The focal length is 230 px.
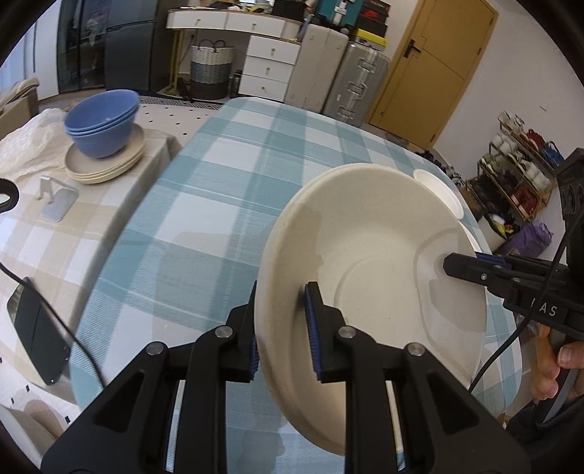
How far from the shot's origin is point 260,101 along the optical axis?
1.915 feet

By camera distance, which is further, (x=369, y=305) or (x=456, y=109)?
(x=456, y=109)

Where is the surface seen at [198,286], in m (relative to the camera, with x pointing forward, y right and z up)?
(0.225, -0.099, -0.053)

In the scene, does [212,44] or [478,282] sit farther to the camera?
[212,44]

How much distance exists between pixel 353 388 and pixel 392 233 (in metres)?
0.177

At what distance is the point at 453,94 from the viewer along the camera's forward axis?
210.9 centimetres

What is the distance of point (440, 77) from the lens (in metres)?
1.955

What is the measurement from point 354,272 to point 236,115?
19.12 inches

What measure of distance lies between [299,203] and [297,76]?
199.7 centimetres

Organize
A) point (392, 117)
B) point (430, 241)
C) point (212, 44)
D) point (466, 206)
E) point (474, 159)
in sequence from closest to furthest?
point (430, 241) → point (466, 206) → point (212, 44) → point (474, 159) → point (392, 117)

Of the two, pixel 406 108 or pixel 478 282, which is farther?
pixel 406 108

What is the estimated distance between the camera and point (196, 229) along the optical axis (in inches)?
10.49

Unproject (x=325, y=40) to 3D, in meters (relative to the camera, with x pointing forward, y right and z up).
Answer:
(1.324, 0.284, 1.604)

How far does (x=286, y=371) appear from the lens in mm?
90

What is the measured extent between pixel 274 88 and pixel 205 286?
79.08 inches

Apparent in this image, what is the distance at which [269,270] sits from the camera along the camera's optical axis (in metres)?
0.105

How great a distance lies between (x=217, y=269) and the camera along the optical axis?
244 mm

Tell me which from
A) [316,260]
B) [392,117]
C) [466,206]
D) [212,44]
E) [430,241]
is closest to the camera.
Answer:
[316,260]

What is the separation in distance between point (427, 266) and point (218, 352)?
21.2cm

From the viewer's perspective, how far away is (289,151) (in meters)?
0.440

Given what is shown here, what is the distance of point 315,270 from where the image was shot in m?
0.159

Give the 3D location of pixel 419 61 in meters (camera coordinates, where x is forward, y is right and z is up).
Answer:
(1.837, 1.607, 2.158)

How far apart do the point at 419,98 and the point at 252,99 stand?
284.7 centimetres
